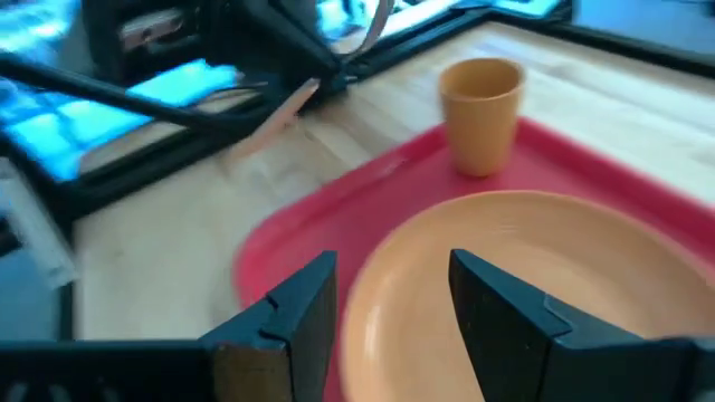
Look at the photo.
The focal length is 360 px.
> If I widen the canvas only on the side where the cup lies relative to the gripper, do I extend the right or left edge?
right
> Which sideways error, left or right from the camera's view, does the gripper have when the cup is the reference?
left
